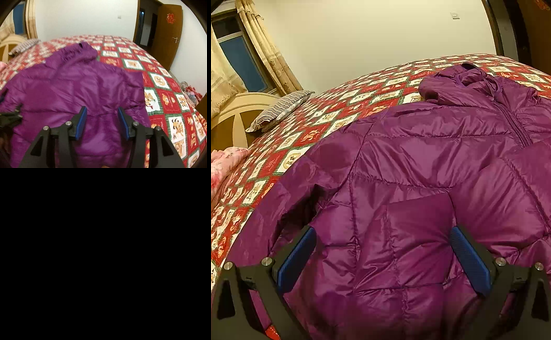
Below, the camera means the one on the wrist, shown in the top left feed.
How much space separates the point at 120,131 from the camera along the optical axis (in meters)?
0.100

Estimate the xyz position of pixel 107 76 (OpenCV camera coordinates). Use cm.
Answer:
(1.8, -3.0, 20.4)

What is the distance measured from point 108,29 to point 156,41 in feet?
4.932

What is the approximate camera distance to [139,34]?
2728 millimetres

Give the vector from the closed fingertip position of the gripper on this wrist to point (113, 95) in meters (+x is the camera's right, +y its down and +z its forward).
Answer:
(0.022, -0.023, 0.024)

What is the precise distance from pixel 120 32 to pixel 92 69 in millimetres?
1995

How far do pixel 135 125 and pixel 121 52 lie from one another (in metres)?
0.433

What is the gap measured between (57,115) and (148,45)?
436.8 centimetres

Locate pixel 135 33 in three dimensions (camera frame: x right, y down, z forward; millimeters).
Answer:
(917, -1455, 1581)

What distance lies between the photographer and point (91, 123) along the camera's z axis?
0.114 metres

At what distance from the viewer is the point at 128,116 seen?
0.088 m

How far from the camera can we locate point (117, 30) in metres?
1.552

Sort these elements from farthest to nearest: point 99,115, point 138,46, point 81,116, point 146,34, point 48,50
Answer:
point 146,34, point 138,46, point 48,50, point 99,115, point 81,116

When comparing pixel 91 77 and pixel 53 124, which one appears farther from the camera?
pixel 91 77

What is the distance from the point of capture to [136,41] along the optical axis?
9.748ft

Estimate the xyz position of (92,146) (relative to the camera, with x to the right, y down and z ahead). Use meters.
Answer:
(-0.011, 0.078, 0.085)

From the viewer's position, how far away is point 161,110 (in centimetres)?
15.5

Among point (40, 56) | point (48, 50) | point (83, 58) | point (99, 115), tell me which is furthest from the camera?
point (48, 50)

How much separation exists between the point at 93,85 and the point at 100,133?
4.15 inches

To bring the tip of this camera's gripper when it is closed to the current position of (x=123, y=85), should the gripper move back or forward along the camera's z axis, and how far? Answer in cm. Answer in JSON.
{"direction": "forward", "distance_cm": 4.2}

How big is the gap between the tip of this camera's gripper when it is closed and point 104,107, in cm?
0.6

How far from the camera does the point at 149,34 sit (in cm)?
266.9

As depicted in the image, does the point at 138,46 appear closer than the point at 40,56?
No

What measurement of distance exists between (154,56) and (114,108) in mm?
2624

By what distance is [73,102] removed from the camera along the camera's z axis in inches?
5.55

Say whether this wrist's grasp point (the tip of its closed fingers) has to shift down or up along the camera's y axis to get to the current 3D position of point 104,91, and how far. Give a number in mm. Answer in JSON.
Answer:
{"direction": "up", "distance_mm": 30}
